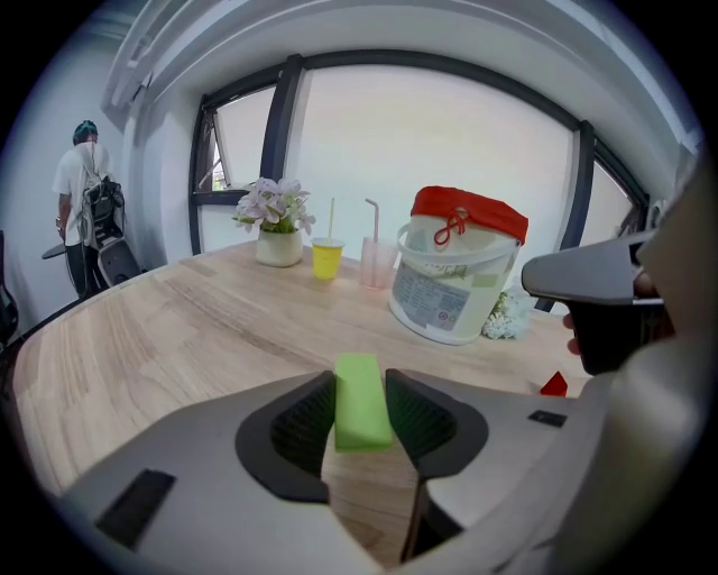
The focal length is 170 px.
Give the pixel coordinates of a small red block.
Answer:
(553, 384)

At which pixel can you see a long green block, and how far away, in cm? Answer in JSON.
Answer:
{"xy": [360, 401], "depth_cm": 9.4}

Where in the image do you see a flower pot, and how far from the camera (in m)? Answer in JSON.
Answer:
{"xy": [276, 226], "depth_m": 0.318}

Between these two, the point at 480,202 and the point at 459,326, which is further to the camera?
the point at 459,326

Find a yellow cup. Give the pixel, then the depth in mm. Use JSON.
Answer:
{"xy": [325, 259], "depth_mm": 329}

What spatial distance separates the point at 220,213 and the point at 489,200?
1466 millimetres

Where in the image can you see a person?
[84, 213]

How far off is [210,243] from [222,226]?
25.0 cm

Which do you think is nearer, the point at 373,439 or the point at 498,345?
the point at 373,439

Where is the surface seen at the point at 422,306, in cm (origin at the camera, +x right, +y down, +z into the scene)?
(9.1, 3.0, 22.4)

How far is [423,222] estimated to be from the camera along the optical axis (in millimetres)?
204

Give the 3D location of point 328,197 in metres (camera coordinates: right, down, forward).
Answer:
(-0.151, -0.455, 0.818)

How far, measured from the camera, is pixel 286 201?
0.303 meters

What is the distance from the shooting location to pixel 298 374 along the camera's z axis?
0.485ft

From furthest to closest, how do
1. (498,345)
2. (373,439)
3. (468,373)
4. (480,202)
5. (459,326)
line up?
1. (498,345)
2. (459,326)
3. (468,373)
4. (480,202)
5. (373,439)

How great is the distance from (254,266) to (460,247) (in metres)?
0.389

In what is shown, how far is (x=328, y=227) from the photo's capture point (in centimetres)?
87.7

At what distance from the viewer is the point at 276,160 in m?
0.721

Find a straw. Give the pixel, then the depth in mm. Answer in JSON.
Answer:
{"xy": [376, 225], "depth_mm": 356}

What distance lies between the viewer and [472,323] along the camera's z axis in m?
0.209

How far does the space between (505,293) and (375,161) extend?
779 mm

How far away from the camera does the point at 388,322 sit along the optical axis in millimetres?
252

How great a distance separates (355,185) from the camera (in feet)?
2.516
